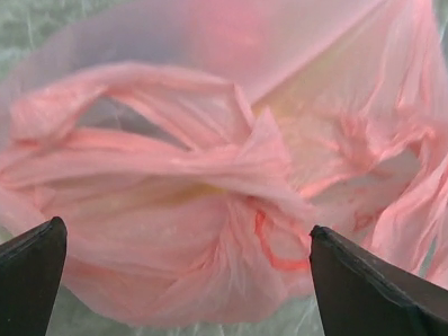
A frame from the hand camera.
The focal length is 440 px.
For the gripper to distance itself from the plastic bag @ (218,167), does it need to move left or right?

Left.

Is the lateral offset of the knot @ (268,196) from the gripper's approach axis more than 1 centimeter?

Yep.

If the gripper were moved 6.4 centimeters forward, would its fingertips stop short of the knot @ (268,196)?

Nope.

